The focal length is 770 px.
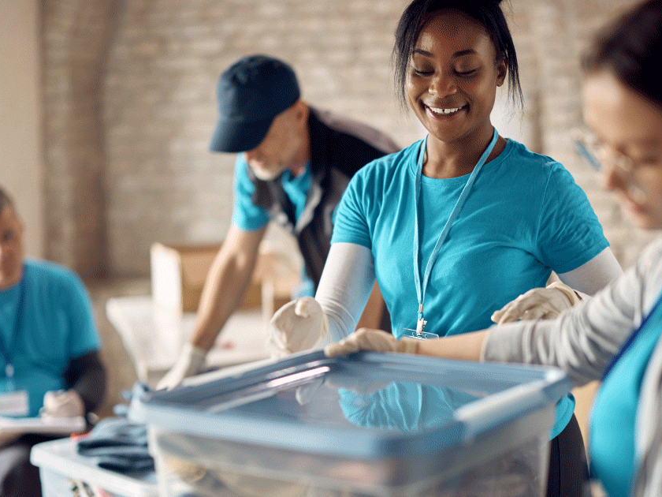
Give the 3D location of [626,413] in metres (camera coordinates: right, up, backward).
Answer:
(0.29, -0.16, -0.75)

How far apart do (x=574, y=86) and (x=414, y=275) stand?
11.3 ft

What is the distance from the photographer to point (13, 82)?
4440mm

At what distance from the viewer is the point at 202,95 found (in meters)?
5.14

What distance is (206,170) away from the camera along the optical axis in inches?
205

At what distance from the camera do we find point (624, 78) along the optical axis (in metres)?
0.69

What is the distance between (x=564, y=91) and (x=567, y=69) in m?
0.12

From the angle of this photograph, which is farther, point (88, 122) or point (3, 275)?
point (88, 122)

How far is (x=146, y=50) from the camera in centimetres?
515

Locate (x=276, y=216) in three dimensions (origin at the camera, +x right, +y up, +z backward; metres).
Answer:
(-0.15, 0.09, -2.17)

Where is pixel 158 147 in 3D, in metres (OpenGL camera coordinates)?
(-1.15, 0.68, -5.23)

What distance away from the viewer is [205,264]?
11.8 ft

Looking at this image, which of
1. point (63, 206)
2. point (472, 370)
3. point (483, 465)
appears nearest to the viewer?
point (483, 465)

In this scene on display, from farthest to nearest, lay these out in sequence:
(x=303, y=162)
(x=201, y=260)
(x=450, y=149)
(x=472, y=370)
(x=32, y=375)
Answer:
(x=201, y=260) > (x=32, y=375) > (x=303, y=162) > (x=450, y=149) > (x=472, y=370)

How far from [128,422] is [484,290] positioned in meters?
0.97

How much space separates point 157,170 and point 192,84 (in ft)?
2.02

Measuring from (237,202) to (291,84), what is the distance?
1.27 ft

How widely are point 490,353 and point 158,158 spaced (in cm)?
455

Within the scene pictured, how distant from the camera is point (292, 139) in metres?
2.09

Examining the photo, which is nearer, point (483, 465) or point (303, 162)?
point (483, 465)

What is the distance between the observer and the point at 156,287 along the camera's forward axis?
4009mm

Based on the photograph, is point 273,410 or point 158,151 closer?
point 273,410

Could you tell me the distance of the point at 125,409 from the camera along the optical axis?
6.29 feet
